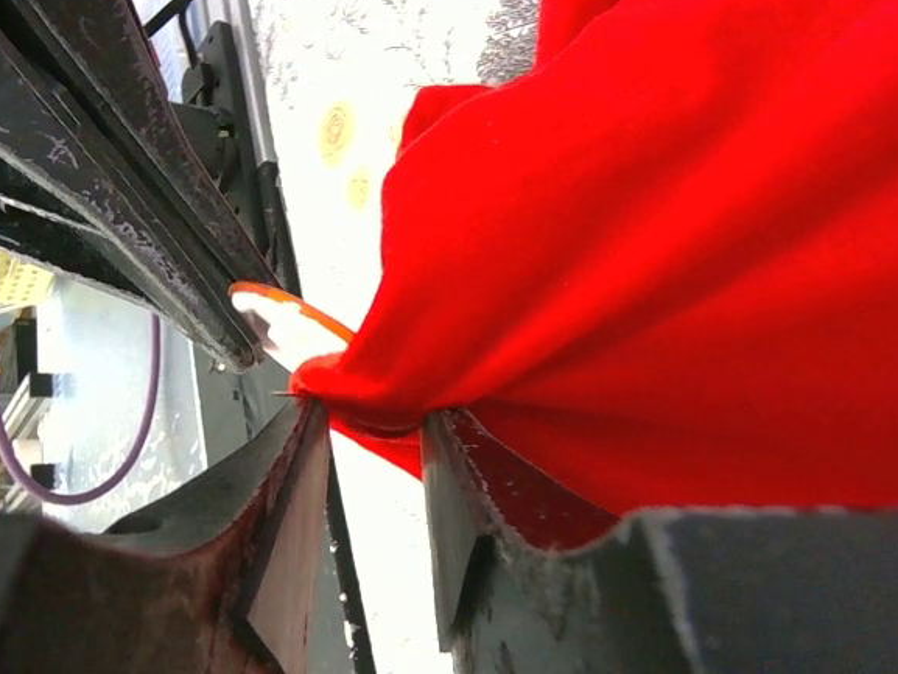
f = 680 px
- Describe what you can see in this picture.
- Dark gripper jaws at the bottom hold a piece of bright red fabric over a pale patterned surface, with another dark gripper reaching in from the upper left and a purple cable at the left.
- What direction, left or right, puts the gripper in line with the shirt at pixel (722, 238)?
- Right
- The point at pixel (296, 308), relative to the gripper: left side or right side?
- Left
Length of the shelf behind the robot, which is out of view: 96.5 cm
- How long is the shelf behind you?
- The shelf behind you is 96.5 cm long.
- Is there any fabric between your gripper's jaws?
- Yes, your gripper's jaws have fabric between them.
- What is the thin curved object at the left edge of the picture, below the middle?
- A purple cable
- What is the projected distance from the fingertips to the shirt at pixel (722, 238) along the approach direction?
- 0.8 inches
